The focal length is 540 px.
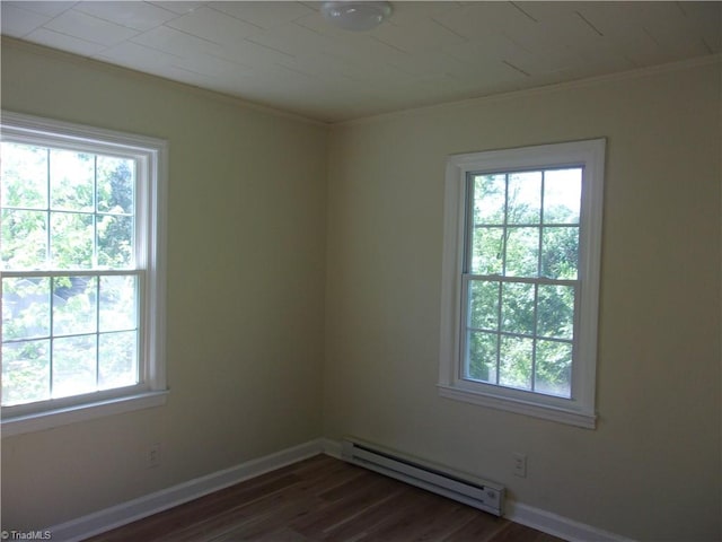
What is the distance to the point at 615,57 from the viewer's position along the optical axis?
2.59 m

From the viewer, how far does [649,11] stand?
6.85ft

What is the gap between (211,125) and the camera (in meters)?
3.41

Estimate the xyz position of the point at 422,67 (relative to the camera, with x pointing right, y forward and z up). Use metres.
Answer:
(0.31, 2.76, 1.04)

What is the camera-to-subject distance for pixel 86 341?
2.94 m

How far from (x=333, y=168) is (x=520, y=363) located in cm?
199

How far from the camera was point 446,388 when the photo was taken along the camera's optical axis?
3.53 metres

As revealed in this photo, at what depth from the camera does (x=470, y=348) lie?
138 inches

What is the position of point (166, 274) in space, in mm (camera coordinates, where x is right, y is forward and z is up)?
(-1153, 3219, -23)

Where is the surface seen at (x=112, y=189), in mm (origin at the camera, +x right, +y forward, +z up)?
(-1389, 3033, 457)

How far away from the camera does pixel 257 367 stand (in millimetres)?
3785

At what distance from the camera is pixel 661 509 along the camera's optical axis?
9.02 feet

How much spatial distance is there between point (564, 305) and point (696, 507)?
45.7 inches

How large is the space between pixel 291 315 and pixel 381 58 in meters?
2.02

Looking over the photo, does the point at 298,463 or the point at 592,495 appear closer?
the point at 592,495

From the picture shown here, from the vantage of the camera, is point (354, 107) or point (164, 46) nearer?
point (164, 46)

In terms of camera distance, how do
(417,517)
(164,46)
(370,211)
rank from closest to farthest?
1. (164,46)
2. (417,517)
3. (370,211)

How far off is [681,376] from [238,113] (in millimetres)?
2974

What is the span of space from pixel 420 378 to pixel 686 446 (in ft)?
5.17

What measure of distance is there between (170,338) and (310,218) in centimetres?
138

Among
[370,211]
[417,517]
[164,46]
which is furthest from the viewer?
[370,211]

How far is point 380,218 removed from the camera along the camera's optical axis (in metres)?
3.89

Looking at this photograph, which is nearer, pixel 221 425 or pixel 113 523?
pixel 113 523
